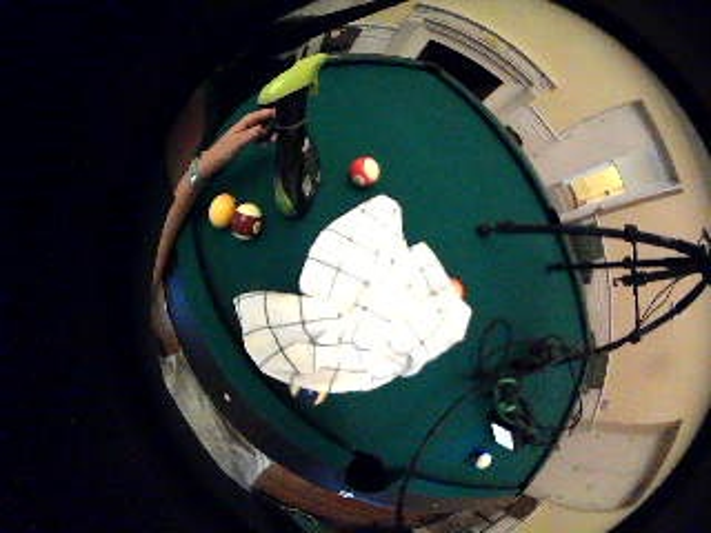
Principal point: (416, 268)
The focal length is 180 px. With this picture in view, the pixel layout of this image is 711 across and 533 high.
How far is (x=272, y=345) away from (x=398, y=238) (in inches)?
10.58

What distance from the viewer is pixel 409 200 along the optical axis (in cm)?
37.6

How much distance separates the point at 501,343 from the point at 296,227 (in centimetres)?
53.2

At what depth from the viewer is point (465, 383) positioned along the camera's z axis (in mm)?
355

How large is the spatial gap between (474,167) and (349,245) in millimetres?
490

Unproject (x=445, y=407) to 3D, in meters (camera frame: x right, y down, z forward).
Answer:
(0.062, 0.304, 0.321)

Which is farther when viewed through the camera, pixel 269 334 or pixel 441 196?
pixel 441 196

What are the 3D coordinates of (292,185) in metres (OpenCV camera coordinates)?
(-0.169, -0.113, 0.191)

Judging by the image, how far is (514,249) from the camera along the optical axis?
52.7 cm

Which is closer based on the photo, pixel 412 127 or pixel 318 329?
pixel 318 329

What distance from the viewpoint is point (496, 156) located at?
2.062 feet

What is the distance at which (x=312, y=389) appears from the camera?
178 mm

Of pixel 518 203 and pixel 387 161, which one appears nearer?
pixel 387 161

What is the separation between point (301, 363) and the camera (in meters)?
0.192

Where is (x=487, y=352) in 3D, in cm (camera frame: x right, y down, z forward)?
(17.6, 20.7, 40.3)

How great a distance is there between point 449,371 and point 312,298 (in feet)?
0.996

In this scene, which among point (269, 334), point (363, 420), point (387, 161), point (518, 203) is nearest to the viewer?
point (269, 334)

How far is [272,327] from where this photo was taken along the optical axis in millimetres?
191

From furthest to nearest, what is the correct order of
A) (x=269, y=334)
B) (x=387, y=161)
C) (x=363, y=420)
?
(x=387, y=161), (x=363, y=420), (x=269, y=334)

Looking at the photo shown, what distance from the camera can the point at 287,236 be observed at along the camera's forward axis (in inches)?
9.77

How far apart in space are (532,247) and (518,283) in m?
0.187

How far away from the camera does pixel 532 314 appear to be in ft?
1.690

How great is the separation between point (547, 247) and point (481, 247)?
1.500 ft
